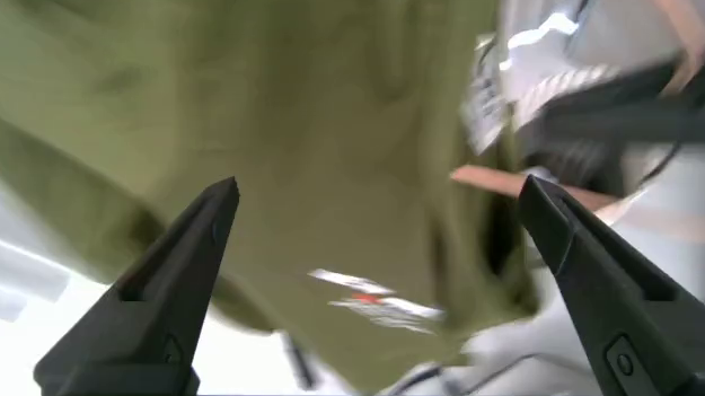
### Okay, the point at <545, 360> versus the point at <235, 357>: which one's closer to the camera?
The point at <545, 360> is in front.

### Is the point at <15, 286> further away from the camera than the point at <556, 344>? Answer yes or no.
Yes

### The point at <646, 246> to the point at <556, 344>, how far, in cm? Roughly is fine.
Approximately 44 cm.

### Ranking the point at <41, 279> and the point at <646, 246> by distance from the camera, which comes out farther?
The point at <41, 279> sits farther back.

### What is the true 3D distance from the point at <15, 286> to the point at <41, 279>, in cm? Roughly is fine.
I'd say 7 cm.

